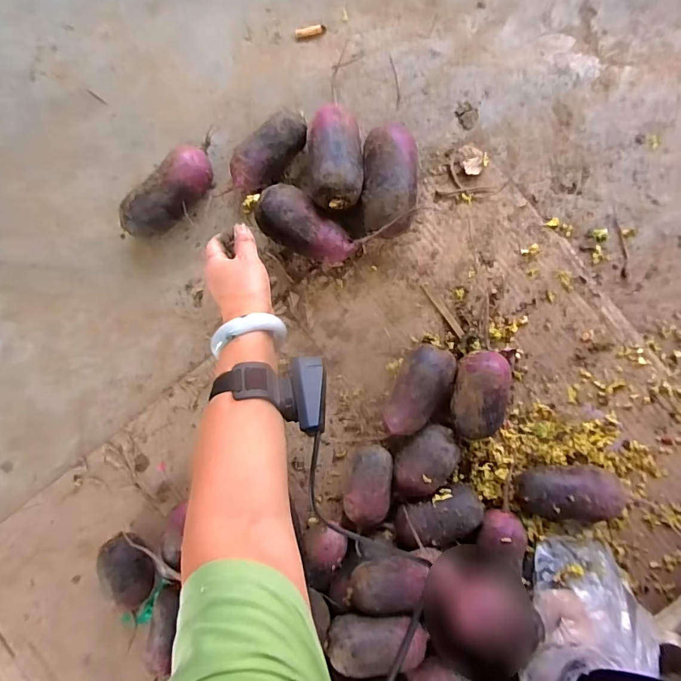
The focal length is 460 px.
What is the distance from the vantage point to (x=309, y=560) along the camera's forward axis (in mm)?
534

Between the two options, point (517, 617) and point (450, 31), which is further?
point (450, 31)

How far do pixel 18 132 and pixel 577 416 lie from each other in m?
0.80

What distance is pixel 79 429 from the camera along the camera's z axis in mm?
633

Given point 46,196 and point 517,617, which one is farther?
point 46,196

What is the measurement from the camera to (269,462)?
0.36 metres

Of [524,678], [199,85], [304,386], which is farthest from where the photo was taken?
[199,85]

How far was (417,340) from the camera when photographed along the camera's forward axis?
556 mm

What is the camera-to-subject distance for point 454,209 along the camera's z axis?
0.55 m

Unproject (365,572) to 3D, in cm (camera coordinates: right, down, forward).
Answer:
(2.7, 24.9, 49.0)

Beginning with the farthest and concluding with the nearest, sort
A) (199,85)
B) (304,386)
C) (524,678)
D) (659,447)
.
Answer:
(199,85) → (659,447) → (524,678) → (304,386)

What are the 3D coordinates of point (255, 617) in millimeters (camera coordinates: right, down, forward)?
(-45, 146, 241)

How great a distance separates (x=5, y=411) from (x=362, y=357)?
51.5cm

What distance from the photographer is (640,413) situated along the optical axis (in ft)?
1.74

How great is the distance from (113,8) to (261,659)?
29.39 inches

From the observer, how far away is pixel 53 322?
62.9cm

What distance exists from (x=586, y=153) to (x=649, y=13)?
17.6 centimetres

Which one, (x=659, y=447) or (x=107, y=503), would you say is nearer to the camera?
(x=659, y=447)

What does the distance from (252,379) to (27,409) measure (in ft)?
1.49

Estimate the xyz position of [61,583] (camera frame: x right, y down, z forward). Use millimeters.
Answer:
(-394, 344, 646)

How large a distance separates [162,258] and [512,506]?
534mm

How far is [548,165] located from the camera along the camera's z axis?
1.769 ft

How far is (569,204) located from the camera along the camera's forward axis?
1.760ft
